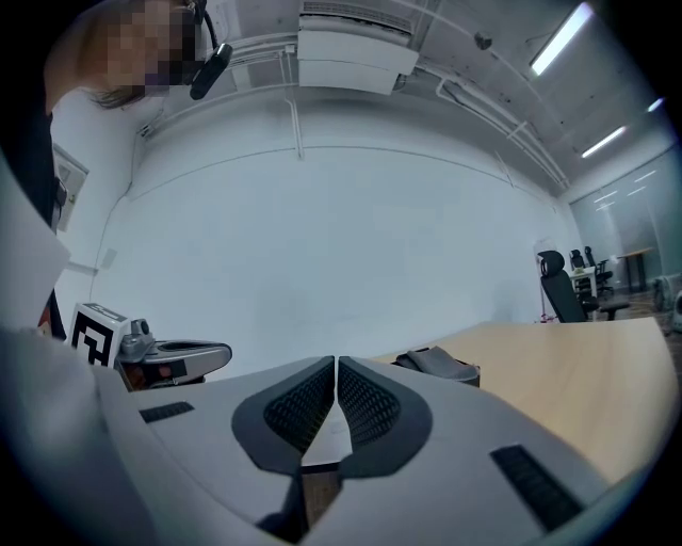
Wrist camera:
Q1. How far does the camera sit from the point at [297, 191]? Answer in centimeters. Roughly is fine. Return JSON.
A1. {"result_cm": 86}

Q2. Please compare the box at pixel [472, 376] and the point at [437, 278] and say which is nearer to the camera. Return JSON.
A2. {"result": "box at pixel [472, 376]"}

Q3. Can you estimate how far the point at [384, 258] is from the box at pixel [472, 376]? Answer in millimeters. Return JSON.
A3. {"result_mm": 669}

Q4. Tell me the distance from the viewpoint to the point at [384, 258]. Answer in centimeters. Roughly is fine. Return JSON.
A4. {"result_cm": 85}

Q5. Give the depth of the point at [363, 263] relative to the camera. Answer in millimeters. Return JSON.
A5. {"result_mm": 834}

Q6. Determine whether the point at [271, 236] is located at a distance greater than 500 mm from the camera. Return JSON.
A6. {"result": true}

